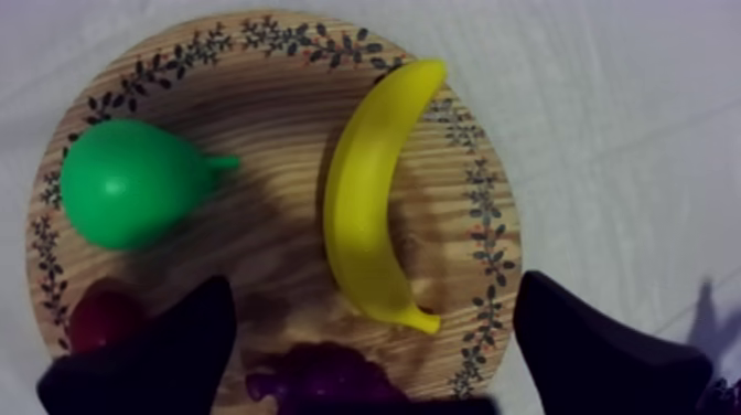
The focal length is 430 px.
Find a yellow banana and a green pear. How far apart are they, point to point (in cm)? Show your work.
Yellow banana: at (369, 211), depth ≈ 23.2 cm
Green pear: at (127, 181), depth ≈ 18.1 cm
Difference in the image plane ≈ 11.7 cm
Depth difference = 23.2 - 18.1 = 5.1 cm
Straight-line distance = √(difference in the image plane² + depth difference²) = √(11.7² + 5.1²) = 12.8 cm
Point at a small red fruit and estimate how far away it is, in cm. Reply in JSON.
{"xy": [100, 315], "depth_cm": 20.2}
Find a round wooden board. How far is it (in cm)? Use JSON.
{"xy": [486, 199], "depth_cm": 26.7}
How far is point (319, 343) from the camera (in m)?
0.264
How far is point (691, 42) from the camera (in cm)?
30.3
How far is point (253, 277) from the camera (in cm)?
25.6
